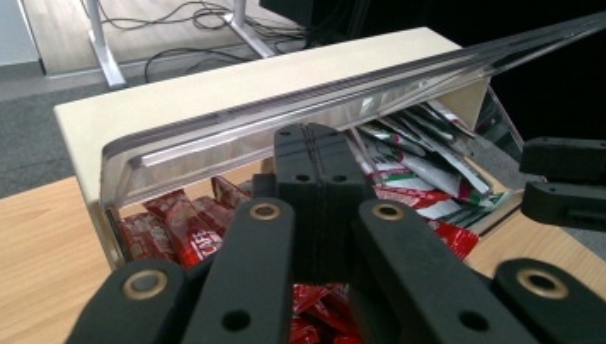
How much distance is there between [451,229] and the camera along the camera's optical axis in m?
0.175

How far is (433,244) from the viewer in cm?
6.9

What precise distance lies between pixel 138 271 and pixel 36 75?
183.7 centimetres

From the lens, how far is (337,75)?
0.710ft

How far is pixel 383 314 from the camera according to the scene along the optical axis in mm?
76

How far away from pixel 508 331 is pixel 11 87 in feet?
6.042

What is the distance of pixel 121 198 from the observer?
125mm

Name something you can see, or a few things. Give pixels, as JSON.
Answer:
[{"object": "raised clear lid", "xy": [363, 96]}]

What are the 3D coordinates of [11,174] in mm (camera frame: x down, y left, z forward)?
(9, 947, 1135)

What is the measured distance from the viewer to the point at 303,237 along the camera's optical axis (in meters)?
0.090

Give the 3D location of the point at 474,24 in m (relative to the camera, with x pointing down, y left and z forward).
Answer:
(-0.493, -0.570, 1.250)

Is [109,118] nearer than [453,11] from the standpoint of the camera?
Yes

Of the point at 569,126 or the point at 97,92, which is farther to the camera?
the point at 97,92

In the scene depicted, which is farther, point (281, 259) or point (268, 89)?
point (268, 89)

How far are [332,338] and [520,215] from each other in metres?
0.488

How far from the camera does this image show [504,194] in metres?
0.256

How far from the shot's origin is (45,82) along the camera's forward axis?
4.780 ft
